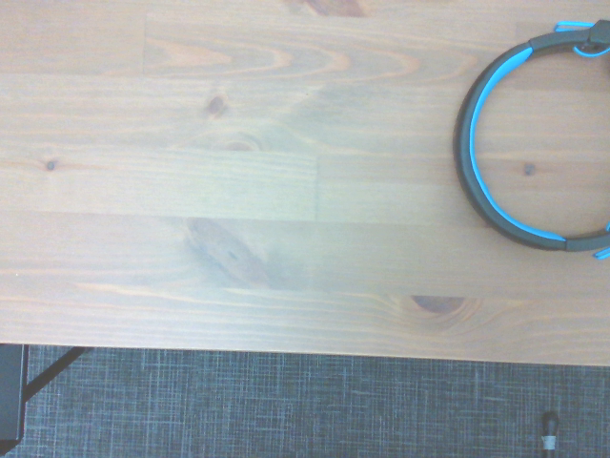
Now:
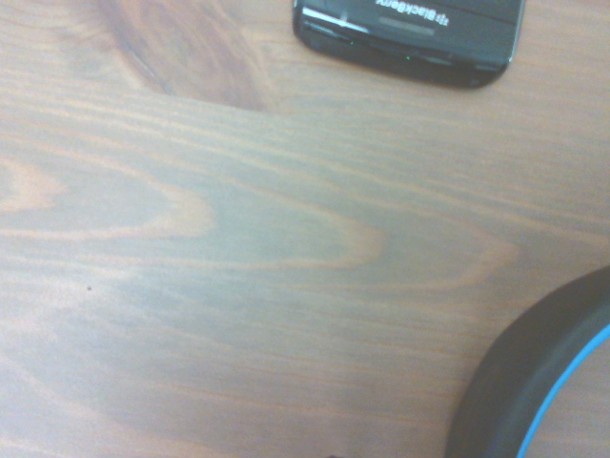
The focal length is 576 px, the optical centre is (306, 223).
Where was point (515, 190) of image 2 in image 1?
[474, 34]
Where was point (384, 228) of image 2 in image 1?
[420, 57]
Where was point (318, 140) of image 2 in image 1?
[389, 25]
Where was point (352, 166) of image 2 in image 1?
[404, 33]
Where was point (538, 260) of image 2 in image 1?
[488, 62]
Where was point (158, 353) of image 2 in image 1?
[335, 116]
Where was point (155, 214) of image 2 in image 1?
[327, 62]
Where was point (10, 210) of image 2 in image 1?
[273, 67]
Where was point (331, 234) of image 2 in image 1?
[398, 62]
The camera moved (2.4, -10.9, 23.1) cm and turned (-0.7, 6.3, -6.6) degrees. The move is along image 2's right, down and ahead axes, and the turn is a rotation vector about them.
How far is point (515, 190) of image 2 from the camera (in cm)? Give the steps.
Match in image 1: (474, 34)
Lens distortion: small
With the camera's turn undone = (474, 34) rotated by (0.7, -6.3, 6.6) degrees = (428, 48)
Shift in y = 48 - 190 = -142 px
Pixels from centre = 48 - 223 = -175 px
Depth = (focal length × move down - pixels from centre × move ahead) / shift = (576 × (-10.9) - (-175) × 23.1) / (-142) = (-6278.4 - (-4042.5)) / (-142) = -2235.9 / (-142) = 15.7 cm
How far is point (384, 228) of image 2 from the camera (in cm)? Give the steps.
Match in image 1: (420, 57)
Lens distortion: small
With the camera's turn undone = (420, 57) rotated by (0.7, -6.3, 6.6) degrees = (374, 63)
Shift in y = 63 - 228 = -165 px
Pixels from centre = 63 - 223 = -160 px
Depth = (focal length × move down - pixels from centre × move ahead) / shift = (576 × (-10.9) - (-160) × 23.1) / (-165) = (-6278.4 - (-3696)) / (-165) = -2582.4 / (-165) = 15.7 cm
